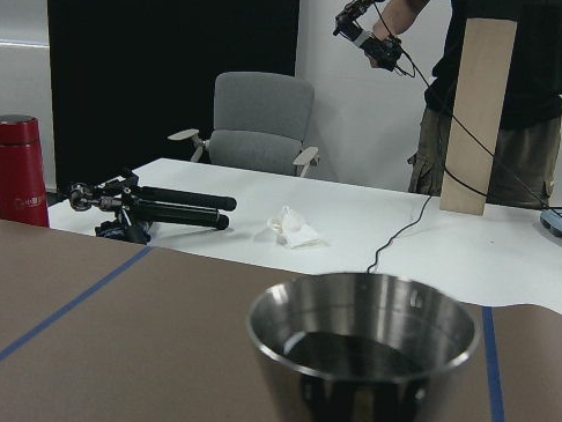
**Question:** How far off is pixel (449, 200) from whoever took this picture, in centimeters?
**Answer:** Approx. 114.1cm.

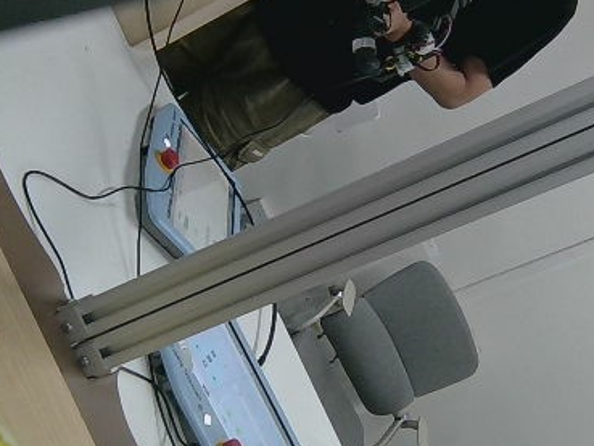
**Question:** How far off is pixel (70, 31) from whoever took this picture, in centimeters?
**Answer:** Approx. 108.3cm.

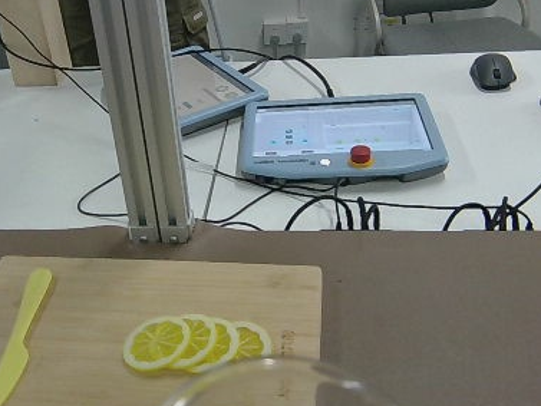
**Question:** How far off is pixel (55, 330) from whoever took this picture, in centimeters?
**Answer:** Approx. 59.1cm.

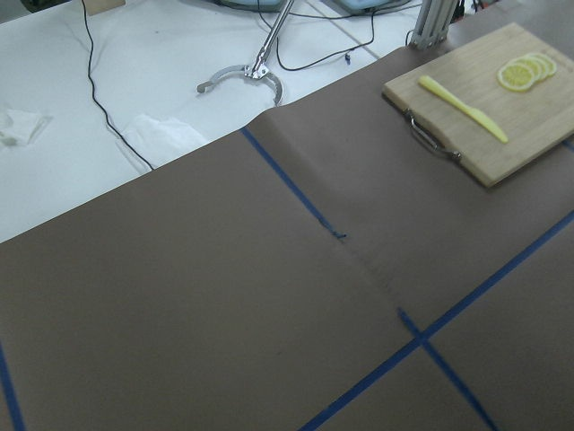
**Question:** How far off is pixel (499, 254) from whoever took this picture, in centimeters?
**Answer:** Approx. 51.1cm.

